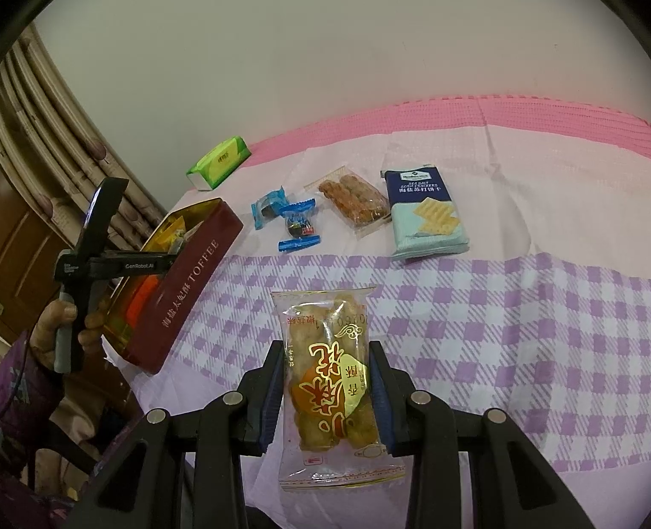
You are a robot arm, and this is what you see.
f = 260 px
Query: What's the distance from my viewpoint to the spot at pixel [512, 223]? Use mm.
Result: Roughly 171 millimetres from the viewpoint.
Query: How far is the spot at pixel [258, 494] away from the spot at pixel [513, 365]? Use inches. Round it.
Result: I'd say 7 inches.
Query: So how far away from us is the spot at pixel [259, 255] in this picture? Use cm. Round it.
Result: Roughly 28 centimetres from the viewpoint.
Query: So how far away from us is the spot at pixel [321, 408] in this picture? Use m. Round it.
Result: The spot at pixel [321, 408] sits about 0.09 metres away.
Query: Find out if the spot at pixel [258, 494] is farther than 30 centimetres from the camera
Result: no
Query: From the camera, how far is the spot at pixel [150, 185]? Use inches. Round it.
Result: It's roughly 37 inches from the lens.
